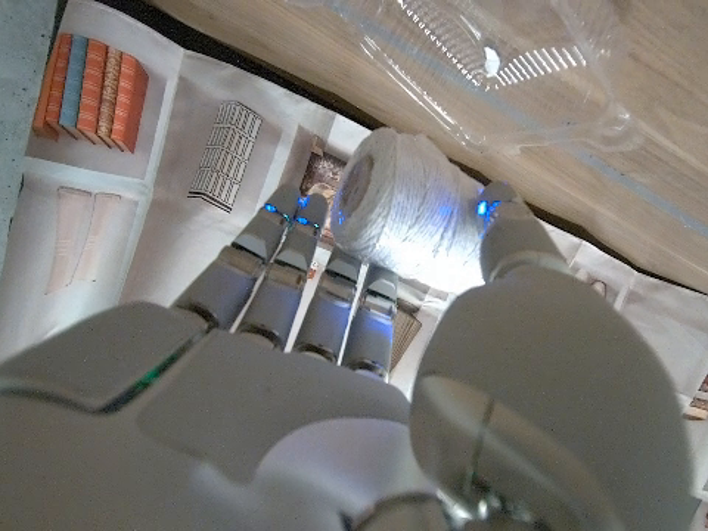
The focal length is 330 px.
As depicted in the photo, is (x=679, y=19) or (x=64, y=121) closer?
(x=679, y=19)

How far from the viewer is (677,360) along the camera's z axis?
2.035 feet

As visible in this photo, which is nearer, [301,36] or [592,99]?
[592,99]

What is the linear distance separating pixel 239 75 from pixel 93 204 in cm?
24.8

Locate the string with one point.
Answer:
(400, 207)

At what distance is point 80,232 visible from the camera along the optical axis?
1.463ft

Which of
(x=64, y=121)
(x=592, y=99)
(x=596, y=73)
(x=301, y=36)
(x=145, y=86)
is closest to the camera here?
(x=596, y=73)

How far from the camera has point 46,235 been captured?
0.421 m

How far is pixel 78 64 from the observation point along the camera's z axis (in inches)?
16.03

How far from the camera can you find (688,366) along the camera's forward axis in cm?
61.4

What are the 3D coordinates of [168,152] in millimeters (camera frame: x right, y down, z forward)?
(-264, -149, 488)

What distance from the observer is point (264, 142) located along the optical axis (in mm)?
470

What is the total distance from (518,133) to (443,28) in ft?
0.372

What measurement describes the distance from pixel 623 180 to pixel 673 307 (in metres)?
0.487

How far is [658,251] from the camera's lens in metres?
0.478

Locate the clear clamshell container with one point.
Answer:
[497, 74]

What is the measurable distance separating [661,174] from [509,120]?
0.481 feet

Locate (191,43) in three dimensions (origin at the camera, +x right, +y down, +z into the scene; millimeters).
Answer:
(-228, -289, 482)

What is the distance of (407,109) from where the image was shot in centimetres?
40.6
